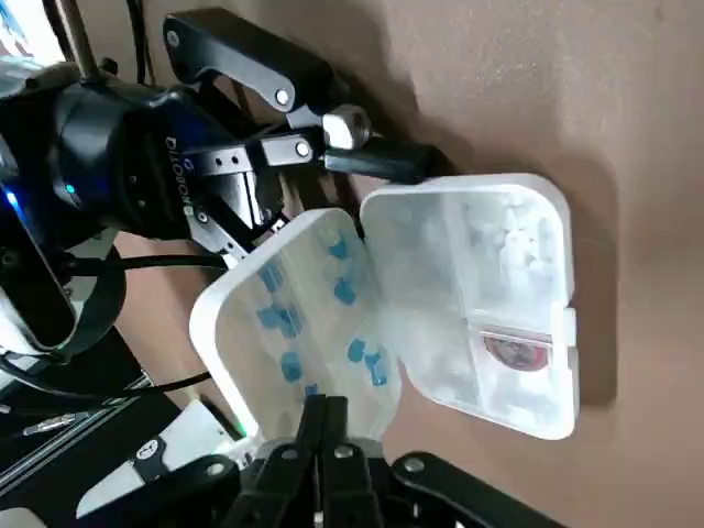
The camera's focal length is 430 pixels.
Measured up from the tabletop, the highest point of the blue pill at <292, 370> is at 8 cm.
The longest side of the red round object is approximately 2 cm.
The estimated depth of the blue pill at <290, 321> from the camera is 16 cm.
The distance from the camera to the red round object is 16 cm.
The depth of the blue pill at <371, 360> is 19 cm.
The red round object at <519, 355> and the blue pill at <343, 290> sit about 7 cm from each other.
